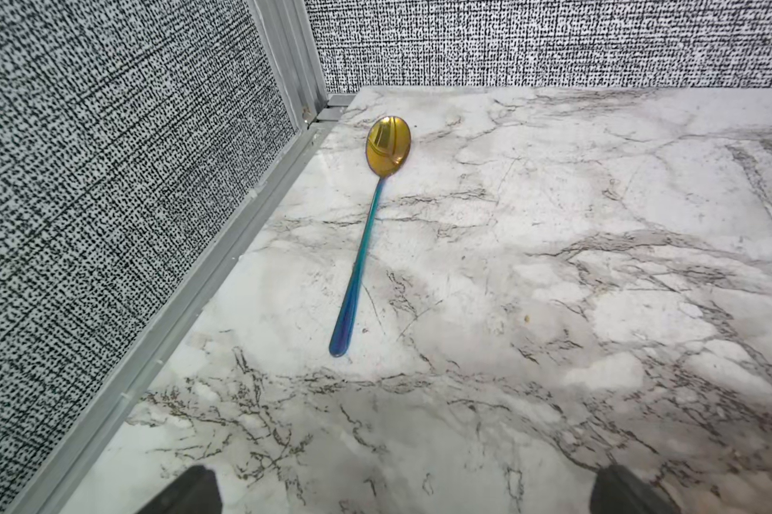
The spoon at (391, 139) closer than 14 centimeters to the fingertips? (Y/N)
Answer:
N.
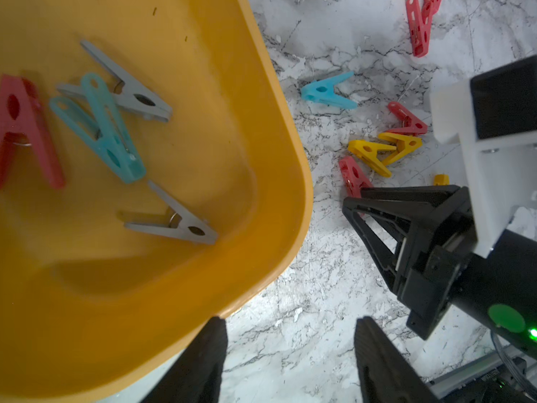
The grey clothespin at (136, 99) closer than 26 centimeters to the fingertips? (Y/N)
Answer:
Y.
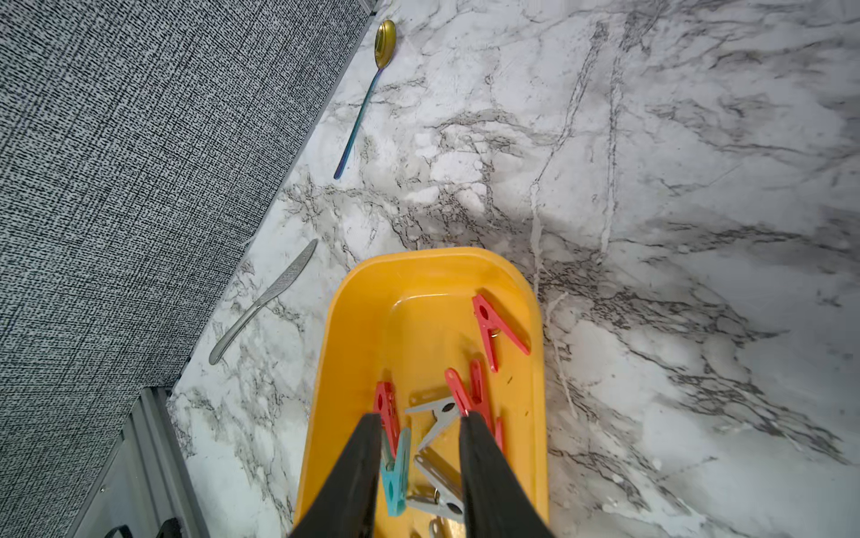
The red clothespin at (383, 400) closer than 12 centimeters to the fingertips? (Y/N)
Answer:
N.
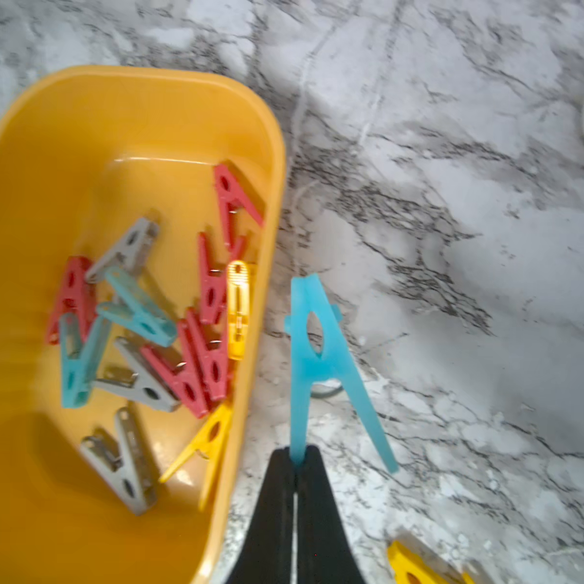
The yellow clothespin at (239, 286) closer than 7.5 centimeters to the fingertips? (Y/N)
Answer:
N.
